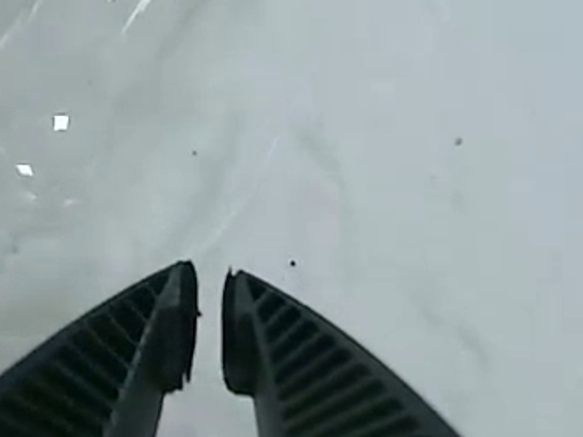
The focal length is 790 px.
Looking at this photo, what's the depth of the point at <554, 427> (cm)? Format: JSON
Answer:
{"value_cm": 17}
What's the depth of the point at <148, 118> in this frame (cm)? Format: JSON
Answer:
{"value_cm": 18}
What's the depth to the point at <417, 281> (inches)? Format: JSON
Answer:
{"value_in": 7}
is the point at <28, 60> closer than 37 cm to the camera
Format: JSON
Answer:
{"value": true}
